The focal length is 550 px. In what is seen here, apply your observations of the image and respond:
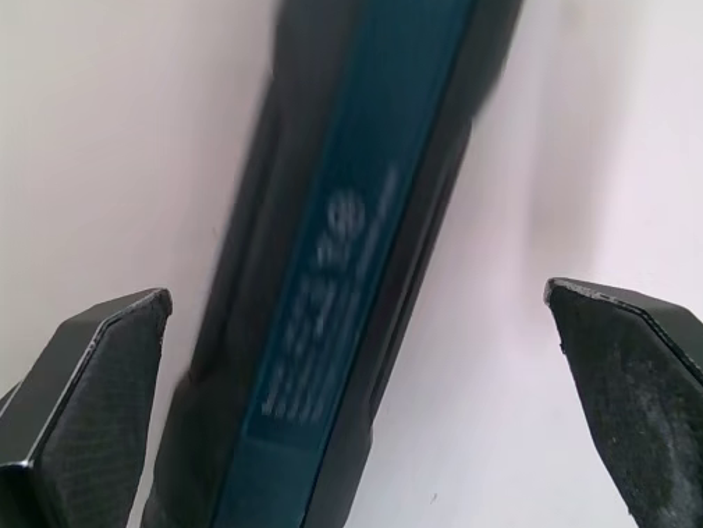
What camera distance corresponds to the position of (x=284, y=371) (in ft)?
0.263

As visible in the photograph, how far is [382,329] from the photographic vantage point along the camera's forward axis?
8.4 centimetres

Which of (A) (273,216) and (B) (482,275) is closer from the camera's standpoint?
(A) (273,216)

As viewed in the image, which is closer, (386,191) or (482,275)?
(386,191)

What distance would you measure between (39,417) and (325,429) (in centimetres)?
4.2

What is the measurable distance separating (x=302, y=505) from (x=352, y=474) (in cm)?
1.0

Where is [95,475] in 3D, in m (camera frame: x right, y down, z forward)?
(-0.033, 0.027, 0.067)

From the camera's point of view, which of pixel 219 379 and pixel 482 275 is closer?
pixel 219 379

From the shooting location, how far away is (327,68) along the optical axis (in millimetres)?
76

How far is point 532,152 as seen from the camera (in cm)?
11.3

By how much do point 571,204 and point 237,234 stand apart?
2.81 inches

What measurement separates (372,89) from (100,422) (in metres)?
0.058

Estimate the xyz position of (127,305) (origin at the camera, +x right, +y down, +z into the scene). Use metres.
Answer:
(-0.036, 0.007, 0.084)

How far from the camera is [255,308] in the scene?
80mm

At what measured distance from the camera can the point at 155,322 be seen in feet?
0.313

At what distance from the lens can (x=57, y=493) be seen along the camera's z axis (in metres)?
0.059

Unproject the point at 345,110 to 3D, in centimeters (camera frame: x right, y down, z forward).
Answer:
(-0.1, -2.1, 7.5)

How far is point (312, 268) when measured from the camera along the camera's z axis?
77 millimetres

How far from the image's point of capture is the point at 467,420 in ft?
0.337

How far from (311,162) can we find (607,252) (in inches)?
2.90
